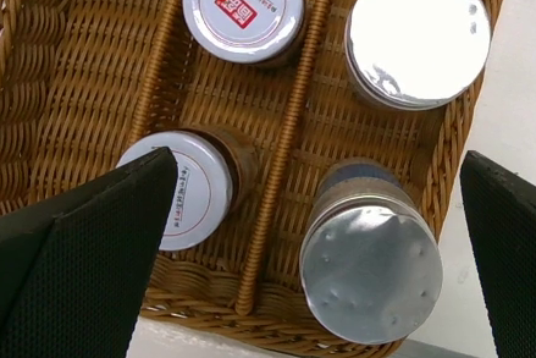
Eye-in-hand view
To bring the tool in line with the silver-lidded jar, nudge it right.
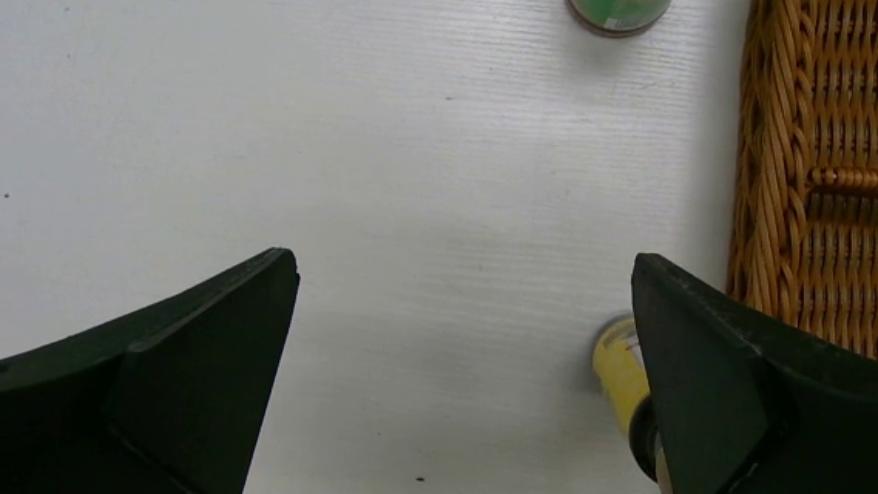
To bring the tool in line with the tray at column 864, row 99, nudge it right.
